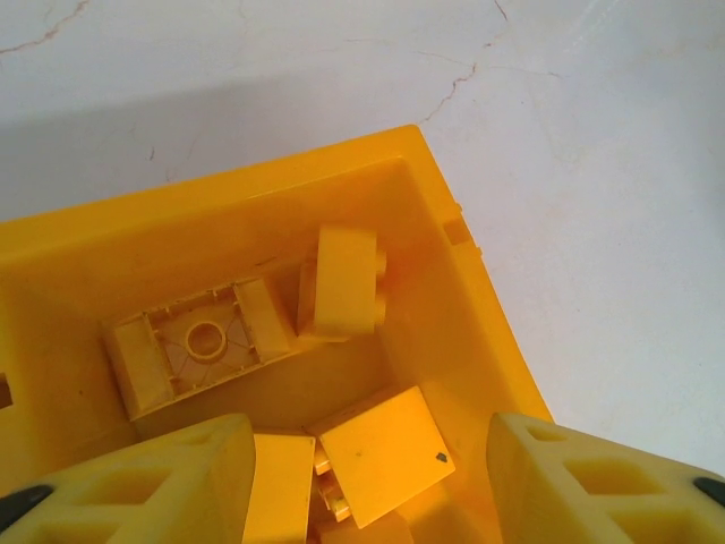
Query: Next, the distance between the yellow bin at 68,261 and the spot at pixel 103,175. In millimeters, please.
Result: 93 mm
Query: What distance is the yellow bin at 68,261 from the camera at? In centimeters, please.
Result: 10.1 cm
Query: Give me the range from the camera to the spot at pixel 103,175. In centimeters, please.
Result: 17.8 cm
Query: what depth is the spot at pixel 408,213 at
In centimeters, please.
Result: 13.5 cm
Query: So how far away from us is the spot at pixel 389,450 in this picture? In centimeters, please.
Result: 14.7 cm
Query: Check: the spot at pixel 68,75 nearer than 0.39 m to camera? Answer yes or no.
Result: yes
